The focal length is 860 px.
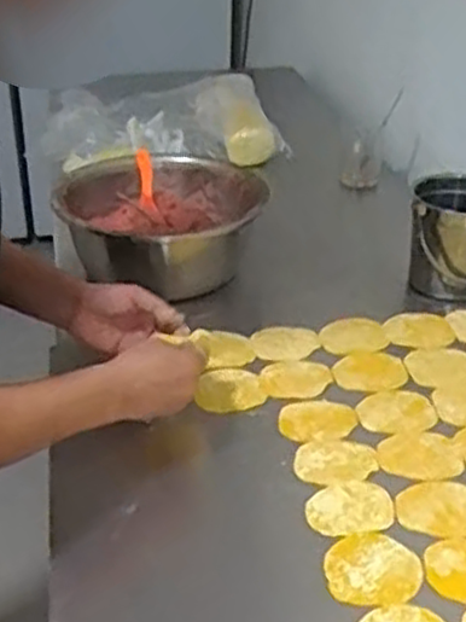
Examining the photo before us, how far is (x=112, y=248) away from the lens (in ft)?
3.658

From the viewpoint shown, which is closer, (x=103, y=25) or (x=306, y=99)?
(x=103, y=25)

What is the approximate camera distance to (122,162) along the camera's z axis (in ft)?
3.970

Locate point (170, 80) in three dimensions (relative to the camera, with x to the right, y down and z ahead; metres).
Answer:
(-0.127, -0.468, 1.748)

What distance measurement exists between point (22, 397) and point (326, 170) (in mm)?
908

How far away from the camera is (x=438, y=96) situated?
1.303m

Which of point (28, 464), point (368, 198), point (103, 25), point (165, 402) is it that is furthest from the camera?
point (28, 464)

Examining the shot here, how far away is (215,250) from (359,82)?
594 mm

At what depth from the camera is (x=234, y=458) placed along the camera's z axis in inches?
34.11

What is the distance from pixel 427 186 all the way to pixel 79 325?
498 millimetres

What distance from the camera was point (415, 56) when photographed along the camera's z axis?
1321 mm

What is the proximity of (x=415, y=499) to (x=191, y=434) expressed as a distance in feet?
0.785

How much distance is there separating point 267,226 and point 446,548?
484 mm

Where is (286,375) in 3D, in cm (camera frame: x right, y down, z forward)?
(6.1, 7.3, 97.7)

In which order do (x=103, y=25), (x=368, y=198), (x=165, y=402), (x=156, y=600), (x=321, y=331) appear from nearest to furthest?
1. (x=156, y=600)
2. (x=165, y=402)
3. (x=321, y=331)
4. (x=103, y=25)
5. (x=368, y=198)

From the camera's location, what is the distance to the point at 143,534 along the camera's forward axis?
769mm

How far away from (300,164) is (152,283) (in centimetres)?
48.7

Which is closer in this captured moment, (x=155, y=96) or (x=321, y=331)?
(x=321, y=331)

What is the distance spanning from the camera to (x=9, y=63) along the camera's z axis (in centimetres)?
109.6

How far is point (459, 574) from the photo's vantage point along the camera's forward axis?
0.732 meters

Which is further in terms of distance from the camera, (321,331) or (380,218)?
(380,218)

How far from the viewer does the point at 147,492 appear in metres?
0.823

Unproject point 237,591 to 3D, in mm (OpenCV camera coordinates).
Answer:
(3, 234, 715)
